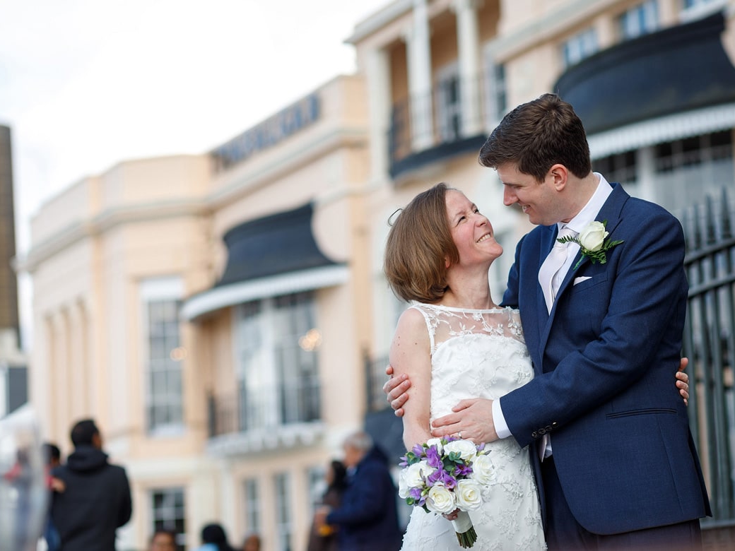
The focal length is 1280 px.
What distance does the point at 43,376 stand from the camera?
107 ft

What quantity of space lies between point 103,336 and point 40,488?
27.6 metres

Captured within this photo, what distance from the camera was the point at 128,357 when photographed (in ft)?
92.3

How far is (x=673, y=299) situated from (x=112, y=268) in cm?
2631

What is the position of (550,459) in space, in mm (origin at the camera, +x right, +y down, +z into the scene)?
(590, 592, 4102)

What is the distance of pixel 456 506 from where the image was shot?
3.84 m

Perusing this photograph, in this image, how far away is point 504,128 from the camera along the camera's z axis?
391cm

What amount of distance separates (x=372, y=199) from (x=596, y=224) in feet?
64.8

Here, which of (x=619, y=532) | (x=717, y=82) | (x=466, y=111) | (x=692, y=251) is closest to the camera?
(x=619, y=532)

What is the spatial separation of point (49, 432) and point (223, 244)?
9.09 meters

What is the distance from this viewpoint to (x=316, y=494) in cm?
2433

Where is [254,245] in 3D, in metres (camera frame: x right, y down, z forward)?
(-2.24, -0.59, 25.25)

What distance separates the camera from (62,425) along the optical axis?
3187 cm

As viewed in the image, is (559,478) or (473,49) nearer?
(559,478)

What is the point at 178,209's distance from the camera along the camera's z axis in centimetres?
2828

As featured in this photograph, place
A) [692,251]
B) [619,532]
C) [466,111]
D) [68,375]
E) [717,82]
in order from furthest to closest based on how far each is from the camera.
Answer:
[68,375]
[466,111]
[717,82]
[692,251]
[619,532]

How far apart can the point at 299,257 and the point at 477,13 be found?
18.8ft

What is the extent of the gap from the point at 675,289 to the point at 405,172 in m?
17.7

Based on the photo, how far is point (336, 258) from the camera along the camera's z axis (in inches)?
948

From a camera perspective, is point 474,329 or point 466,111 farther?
point 466,111

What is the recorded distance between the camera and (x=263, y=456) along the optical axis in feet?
85.1

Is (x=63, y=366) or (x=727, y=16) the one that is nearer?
(x=727, y=16)

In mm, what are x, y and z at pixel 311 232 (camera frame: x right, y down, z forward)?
(-1087, -841, 24735)
